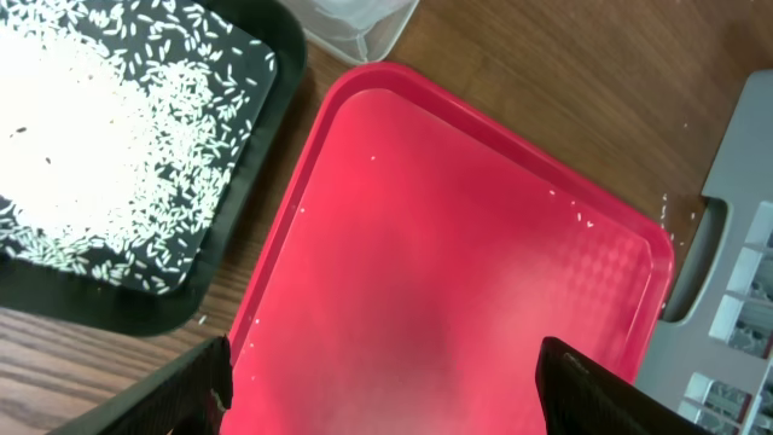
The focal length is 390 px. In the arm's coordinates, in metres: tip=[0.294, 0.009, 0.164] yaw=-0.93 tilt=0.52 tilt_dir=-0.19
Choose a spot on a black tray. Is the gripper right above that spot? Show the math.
Black tray: pixel (44, 291)
Spot straight below the gripper: (281, 243)
Gap right in the picture ≈ -0.118 m
Gap up in the picture ≈ -0.017 m
Picture right, in the arm's axes = (cos(yaw), sin(yaw)) = (cos(-0.93), sin(-0.93)) = (0.598, -0.802)
Picture up, in the arm's axes = (-sin(yaw), cos(yaw)) = (0.802, 0.598)
Move = gap right × picture right + gap up × picture up = -0.118 × (0.598, -0.802) + (-0.017) × (0.802, 0.598) = (-0.084, 0.084) m
New position = tip + move = (0.294, 0.009) + (-0.084, 0.084) = (0.210, 0.093) m
Distance to move = √((-0.084)² + 0.084²) = 0.119 m
Lined up (within 0.02 m)? 0.119 ≥ 0.02, so no
